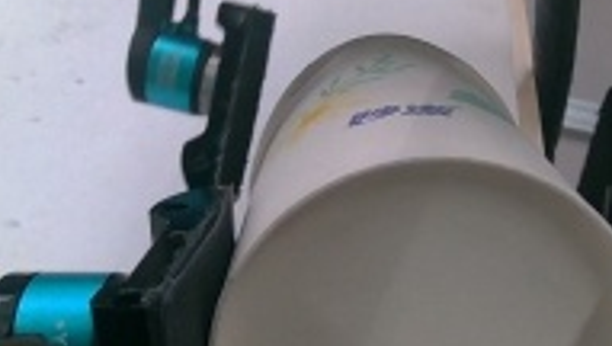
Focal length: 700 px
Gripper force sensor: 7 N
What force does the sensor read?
The gripper force sensor reads 7 N.
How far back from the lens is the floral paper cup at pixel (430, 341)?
81 millimetres
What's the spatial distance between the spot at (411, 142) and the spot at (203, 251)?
30 millimetres
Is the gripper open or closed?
Open, not fully closed
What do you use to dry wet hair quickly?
A hair dryer
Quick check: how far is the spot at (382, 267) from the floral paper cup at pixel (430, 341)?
11 millimetres
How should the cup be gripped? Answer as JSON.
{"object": "cup", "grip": "around the sides", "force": "gentle", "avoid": "squeezing hard"}
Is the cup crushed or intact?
Intact, not crushed
